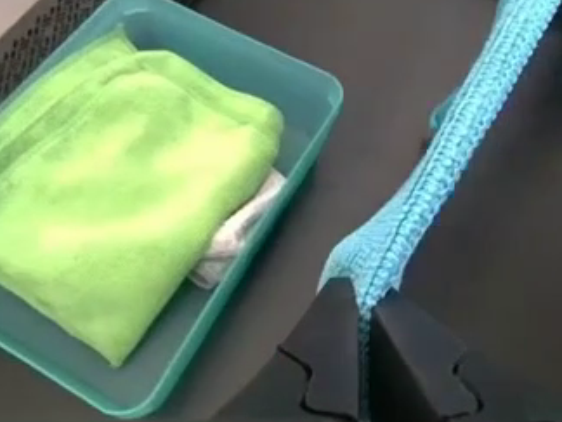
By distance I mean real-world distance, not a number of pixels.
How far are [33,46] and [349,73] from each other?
1.799ft

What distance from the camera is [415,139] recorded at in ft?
1.465

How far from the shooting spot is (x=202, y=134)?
384 millimetres

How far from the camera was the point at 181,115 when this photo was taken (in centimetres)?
39.0

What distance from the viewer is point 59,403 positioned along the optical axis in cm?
34.7

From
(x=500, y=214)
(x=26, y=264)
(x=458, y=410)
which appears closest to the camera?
(x=458, y=410)

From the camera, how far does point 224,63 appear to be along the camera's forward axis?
16.55 inches

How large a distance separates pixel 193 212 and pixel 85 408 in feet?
0.445

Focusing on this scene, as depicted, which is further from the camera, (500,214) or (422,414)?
(500,214)

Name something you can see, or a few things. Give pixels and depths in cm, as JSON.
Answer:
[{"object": "teal tray", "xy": [287, 66], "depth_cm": 40.0}]

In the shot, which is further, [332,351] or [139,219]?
[139,219]

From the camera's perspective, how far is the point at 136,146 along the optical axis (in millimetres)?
371

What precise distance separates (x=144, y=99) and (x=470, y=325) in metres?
0.271

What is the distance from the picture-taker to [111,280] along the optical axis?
33.7 cm

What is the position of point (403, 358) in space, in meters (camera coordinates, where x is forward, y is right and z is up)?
(0.072, 0.016, -0.019)

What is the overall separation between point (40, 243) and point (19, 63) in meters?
0.569

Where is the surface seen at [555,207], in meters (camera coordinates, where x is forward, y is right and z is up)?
(0.425, 0.214, 0.003)

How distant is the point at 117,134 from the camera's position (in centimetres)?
37.1
